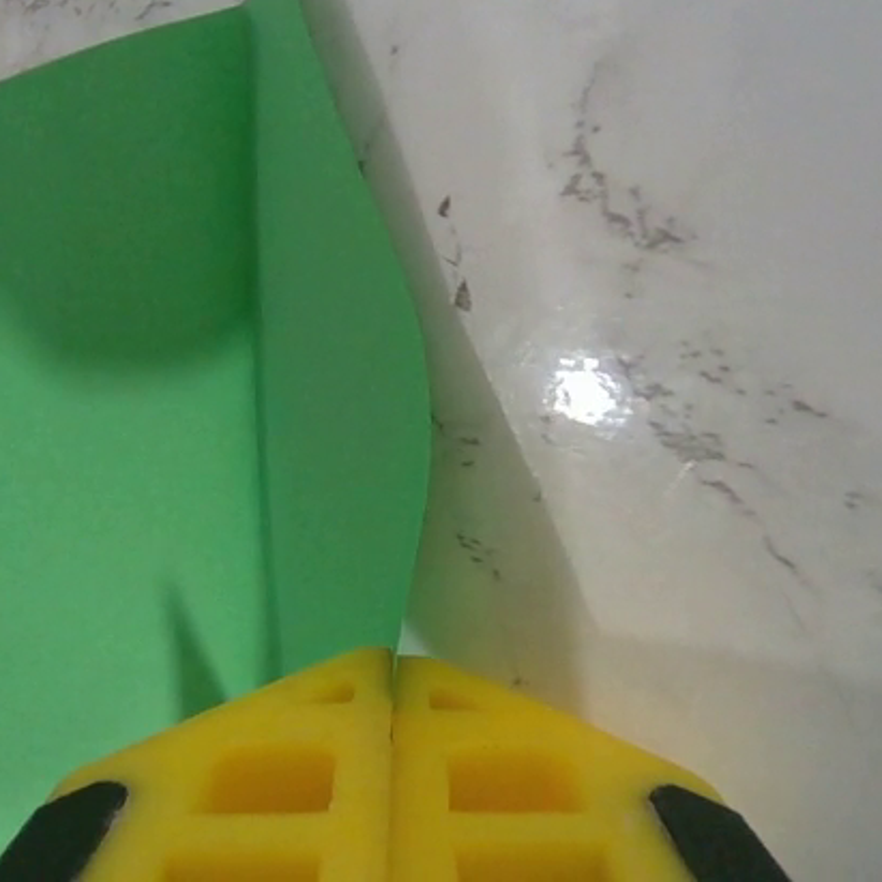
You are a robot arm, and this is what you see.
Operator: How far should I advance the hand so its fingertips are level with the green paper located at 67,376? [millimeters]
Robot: About 28 millimeters, forward only.
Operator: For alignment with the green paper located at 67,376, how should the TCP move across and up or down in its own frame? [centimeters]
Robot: Move 4 centimeters left and 3 centimeters up.
